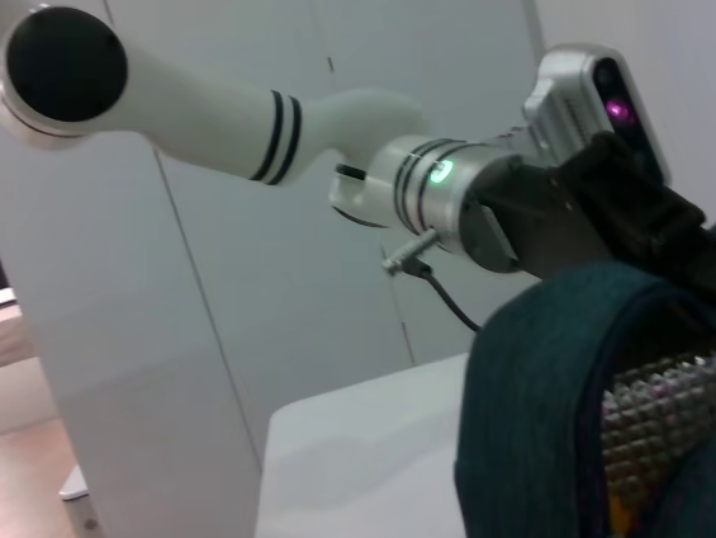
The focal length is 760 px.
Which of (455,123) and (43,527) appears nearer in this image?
(455,123)

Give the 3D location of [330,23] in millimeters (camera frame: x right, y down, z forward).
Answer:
(-51, -448, 1404)

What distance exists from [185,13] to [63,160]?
370 mm

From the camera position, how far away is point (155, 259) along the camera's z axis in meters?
1.535

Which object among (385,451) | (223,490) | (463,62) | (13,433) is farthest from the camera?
(13,433)

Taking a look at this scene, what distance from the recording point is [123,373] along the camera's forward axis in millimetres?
1592

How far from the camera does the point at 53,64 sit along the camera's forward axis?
40.8 cm

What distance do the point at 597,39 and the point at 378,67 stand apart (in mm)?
417

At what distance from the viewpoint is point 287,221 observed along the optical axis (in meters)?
1.499

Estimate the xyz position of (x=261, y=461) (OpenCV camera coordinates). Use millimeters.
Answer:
(-203, 405, 1620)

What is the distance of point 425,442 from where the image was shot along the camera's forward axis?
600 millimetres

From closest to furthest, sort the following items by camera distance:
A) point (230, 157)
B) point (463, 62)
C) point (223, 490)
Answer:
point (230, 157)
point (463, 62)
point (223, 490)

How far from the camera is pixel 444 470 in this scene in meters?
0.550

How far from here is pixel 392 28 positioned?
139.8 centimetres

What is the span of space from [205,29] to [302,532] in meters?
1.125

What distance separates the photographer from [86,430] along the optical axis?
1.625 m

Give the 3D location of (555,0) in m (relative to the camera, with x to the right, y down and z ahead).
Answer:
(0.323, -0.438, 1.265)

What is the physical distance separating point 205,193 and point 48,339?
456mm

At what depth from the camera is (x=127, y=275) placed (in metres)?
1.545

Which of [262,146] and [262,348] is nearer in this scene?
[262,146]

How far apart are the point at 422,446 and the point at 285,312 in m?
0.972

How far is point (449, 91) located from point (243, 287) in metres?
0.552
